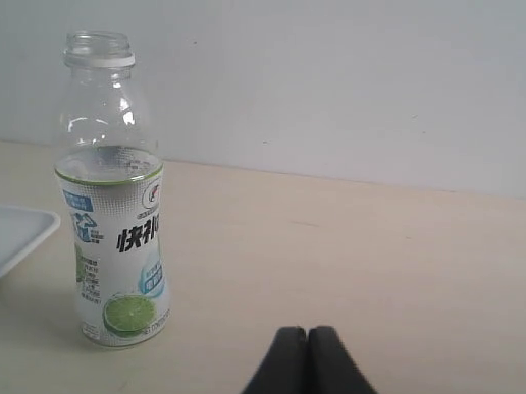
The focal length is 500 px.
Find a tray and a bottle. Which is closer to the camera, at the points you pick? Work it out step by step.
Tray: pixel (8, 239), depth ≈ 50.6 cm
Bottle: pixel (111, 204), depth ≈ 33.2 cm
Depths: 33.2 < 50.6
Answer: bottle
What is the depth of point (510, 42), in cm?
59.4
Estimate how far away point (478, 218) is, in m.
0.637
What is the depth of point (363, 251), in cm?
54.1
